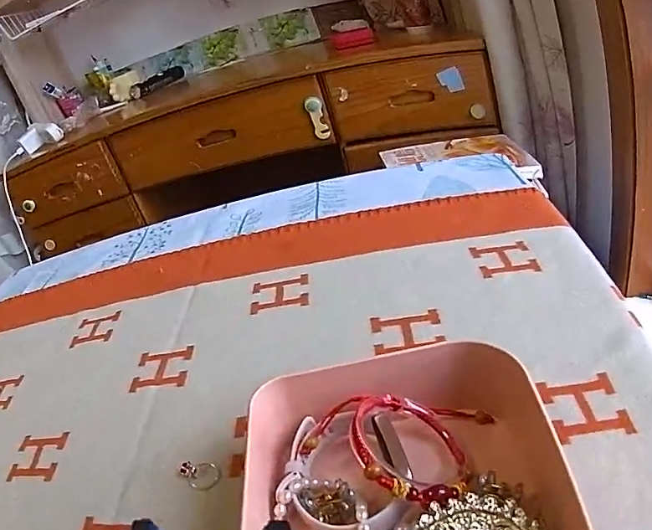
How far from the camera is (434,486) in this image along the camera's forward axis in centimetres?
19.3

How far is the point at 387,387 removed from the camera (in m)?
0.245

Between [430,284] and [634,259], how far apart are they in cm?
66.6

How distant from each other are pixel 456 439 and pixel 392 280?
0.515 ft

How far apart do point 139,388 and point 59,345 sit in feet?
0.454

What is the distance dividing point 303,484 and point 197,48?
1527mm

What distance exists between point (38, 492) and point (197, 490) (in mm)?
117

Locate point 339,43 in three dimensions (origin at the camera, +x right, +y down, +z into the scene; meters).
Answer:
(0.053, -0.505, 1.088)

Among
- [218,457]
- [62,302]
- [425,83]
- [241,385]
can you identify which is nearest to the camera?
[218,457]

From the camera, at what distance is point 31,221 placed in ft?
3.877

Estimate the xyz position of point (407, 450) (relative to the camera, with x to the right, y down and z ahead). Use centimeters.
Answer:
(4.2, 8.8, 24.0)

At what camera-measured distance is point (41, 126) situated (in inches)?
46.79

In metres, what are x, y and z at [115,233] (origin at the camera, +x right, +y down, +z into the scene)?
(-0.516, -0.096, 1.212)

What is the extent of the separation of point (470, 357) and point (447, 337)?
0.075 meters

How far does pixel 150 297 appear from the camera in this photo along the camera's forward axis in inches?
17.55

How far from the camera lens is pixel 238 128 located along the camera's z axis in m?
1.062

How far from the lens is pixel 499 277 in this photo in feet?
1.160

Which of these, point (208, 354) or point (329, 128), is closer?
point (208, 354)

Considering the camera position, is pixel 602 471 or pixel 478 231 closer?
pixel 602 471

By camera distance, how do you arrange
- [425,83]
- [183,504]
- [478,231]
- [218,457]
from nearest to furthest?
1. [183,504]
2. [218,457]
3. [478,231]
4. [425,83]

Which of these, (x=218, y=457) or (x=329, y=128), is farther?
(x=329, y=128)

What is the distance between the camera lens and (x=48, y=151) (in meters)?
1.101

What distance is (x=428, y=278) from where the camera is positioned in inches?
14.60
